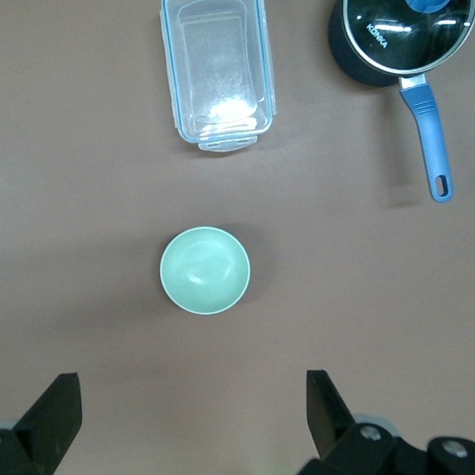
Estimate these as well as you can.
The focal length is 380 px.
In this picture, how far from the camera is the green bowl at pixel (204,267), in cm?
It's about 61.0 centimeters away.
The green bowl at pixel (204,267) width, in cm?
About 13.7 centimeters across.
